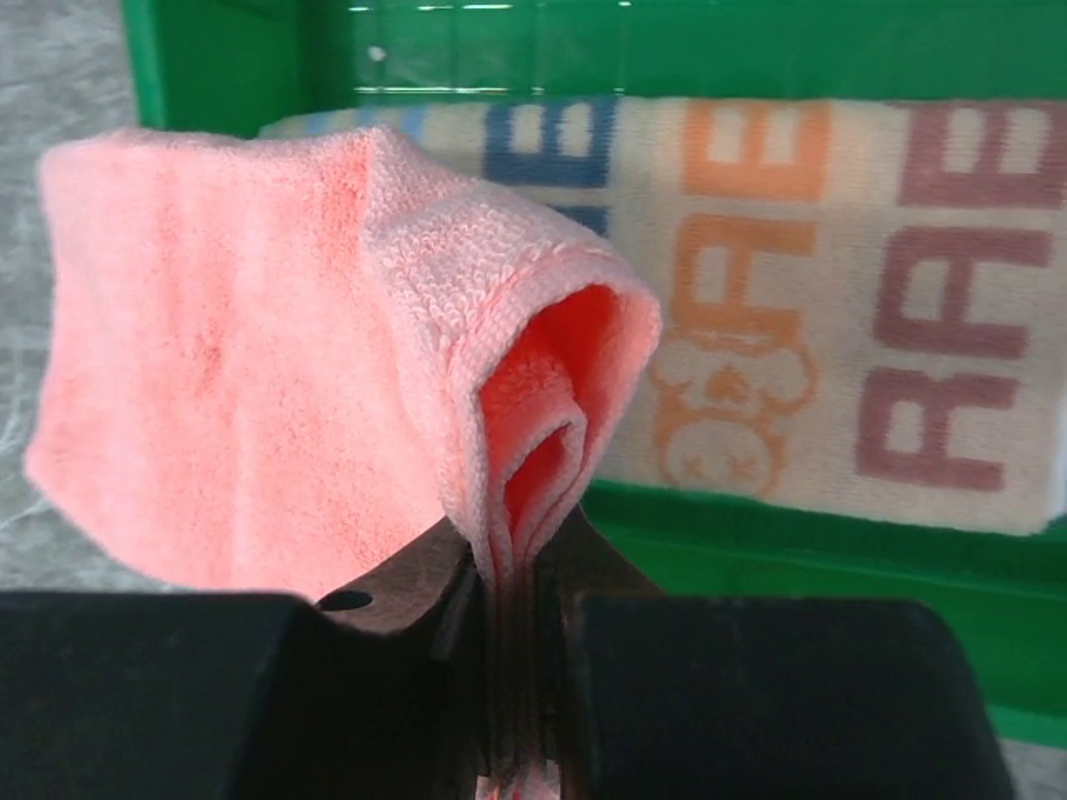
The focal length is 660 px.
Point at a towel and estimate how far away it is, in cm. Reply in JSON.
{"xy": [854, 262], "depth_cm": 19.1}
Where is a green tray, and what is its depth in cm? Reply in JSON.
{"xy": [220, 65], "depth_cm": 20.0}
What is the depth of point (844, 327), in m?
0.197
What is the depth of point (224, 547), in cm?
19.2
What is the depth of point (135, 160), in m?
0.176
